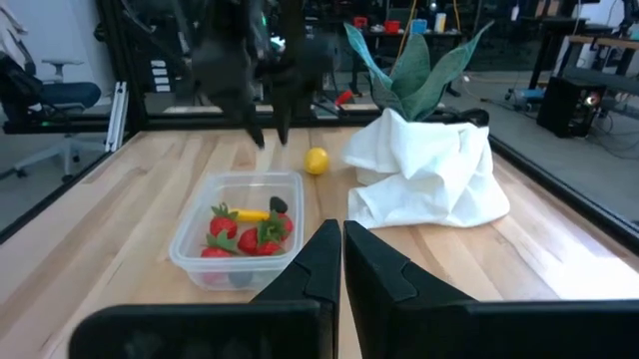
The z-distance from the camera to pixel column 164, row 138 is 66.7 cm.
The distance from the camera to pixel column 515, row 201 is 45.0 cm.
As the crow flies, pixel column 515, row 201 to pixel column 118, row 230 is 52.1 cm.
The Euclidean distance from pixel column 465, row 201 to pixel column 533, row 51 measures 509.5 cm.
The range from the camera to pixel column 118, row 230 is 39.3 cm.
